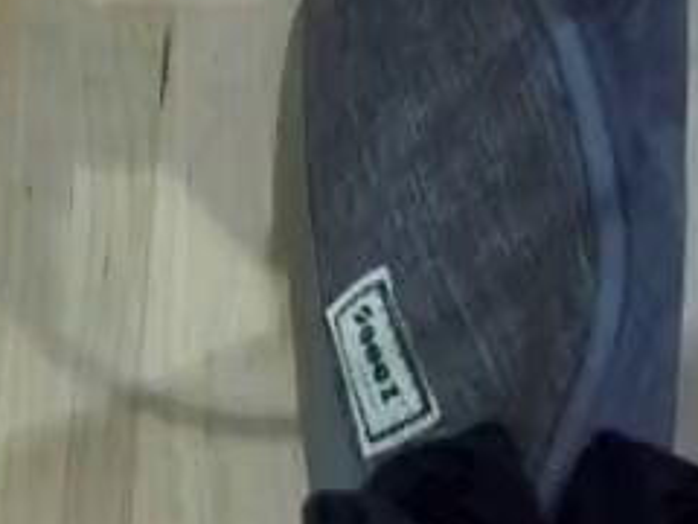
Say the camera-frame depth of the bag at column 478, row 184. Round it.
9 inches
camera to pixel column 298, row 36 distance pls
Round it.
13 inches
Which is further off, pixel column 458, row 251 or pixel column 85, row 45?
pixel column 85, row 45
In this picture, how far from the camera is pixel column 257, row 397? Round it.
10 inches
